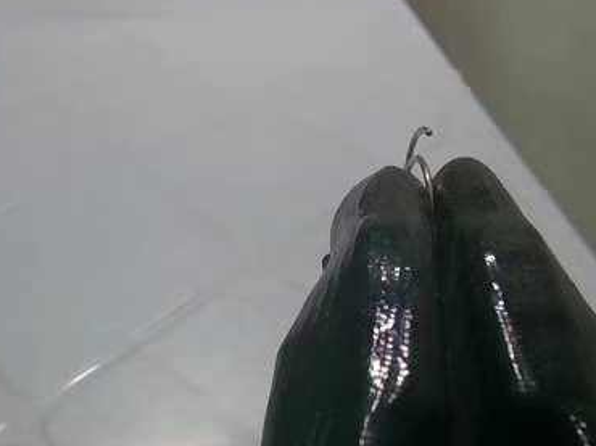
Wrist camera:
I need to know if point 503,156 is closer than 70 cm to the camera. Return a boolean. true
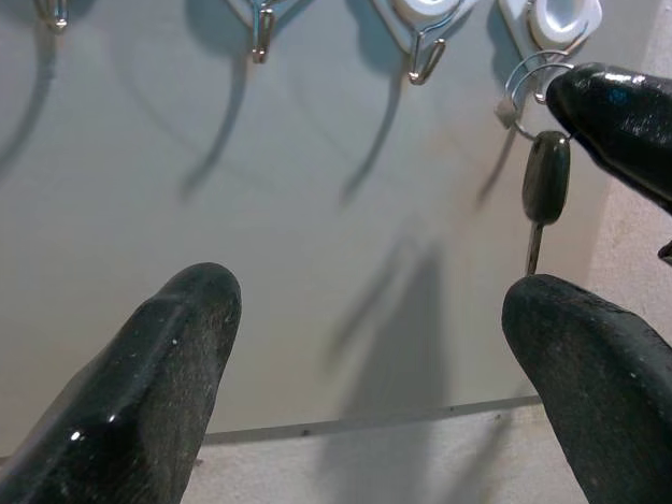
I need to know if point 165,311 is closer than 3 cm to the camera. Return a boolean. false
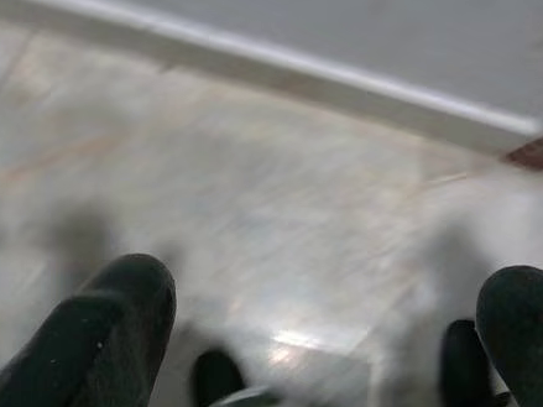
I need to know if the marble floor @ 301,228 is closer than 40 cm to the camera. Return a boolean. false
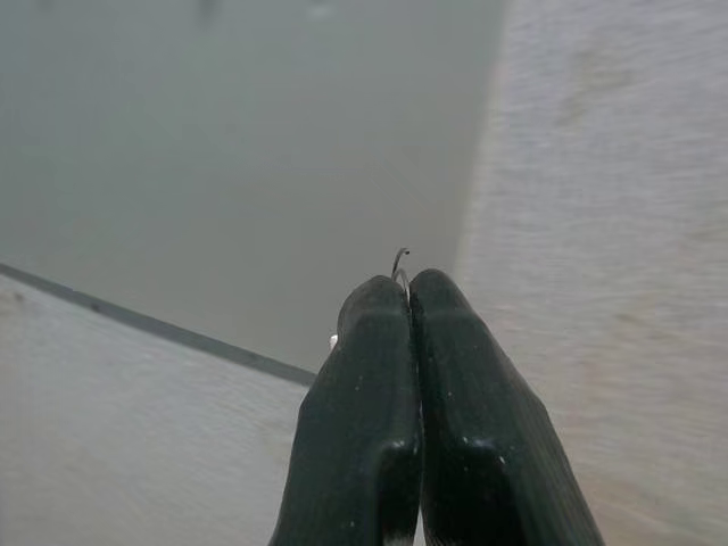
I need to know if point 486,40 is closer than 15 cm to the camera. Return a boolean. true
